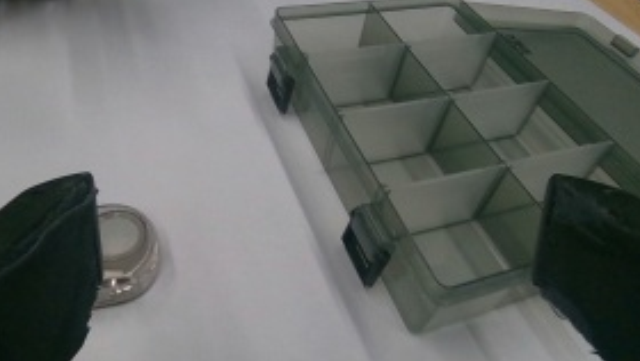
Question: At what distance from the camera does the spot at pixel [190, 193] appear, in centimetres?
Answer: approx. 24.6 cm

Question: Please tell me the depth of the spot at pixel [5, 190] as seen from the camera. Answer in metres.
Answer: approx. 0.227 m

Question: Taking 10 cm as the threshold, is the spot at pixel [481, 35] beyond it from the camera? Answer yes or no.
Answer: yes

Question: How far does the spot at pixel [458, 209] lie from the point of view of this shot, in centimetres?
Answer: approx. 24.4 cm

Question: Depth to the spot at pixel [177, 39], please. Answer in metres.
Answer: approx. 0.327 m

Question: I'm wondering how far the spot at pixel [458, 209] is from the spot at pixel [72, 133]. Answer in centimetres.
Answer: approx. 20.4 cm

